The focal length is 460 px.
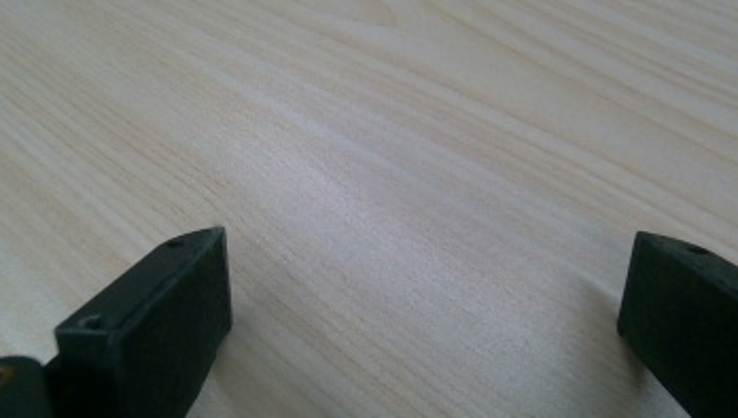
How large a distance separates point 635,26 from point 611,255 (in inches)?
3.34

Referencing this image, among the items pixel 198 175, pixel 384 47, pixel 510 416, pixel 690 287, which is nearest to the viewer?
pixel 690 287

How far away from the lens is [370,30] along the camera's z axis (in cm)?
14.8

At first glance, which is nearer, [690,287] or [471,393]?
[690,287]

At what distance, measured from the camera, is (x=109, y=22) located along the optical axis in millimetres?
152

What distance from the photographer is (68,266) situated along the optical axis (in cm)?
10.9

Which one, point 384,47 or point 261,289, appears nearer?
point 261,289

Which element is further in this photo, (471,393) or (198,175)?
(198,175)

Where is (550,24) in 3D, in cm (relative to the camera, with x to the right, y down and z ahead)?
(5.9, -6.0, 14.8)

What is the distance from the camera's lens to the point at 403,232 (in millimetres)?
112

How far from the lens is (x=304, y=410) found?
9.3cm

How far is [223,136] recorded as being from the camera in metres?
0.128

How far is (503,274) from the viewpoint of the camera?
106 mm

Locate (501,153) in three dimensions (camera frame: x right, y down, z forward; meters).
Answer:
(0.036, -0.015, 0.123)

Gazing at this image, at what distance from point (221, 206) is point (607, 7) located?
138mm

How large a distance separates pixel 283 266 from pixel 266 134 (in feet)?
0.131

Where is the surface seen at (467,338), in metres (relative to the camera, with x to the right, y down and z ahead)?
(0.021, 0.028, 0.099)

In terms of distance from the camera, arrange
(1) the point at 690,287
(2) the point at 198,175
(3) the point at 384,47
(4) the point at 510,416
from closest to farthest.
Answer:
(1) the point at 690,287, (4) the point at 510,416, (2) the point at 198,175, (3) the point at 384,47

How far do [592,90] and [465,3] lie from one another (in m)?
0.052

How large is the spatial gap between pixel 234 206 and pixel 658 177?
0.110 meters

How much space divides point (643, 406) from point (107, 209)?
0.429 feet

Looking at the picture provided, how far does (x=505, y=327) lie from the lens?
100 mm

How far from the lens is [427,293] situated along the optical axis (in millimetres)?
104
